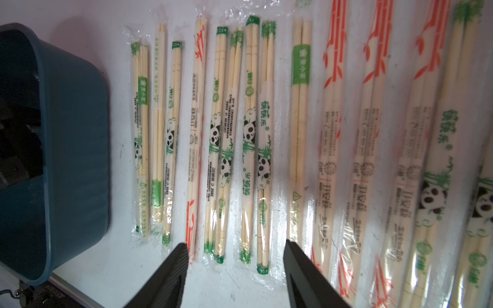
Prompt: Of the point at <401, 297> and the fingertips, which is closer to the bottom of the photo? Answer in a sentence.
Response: The point at <401, 297> is closer to the bottom edge than the fingertips.

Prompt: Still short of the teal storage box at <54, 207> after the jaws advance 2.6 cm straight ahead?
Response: yes

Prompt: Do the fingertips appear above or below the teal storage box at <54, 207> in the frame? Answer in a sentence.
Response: The fingertips appear below the teal storage box at <54, 207> in the frame.

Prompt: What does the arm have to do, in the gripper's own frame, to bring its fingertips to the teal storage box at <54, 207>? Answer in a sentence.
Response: In the end effector's own frame, reaching the teal storage box at <54, 207> takes a move of 17.7 cm to the left, 2.7 cm down and 6.1 cm forward.

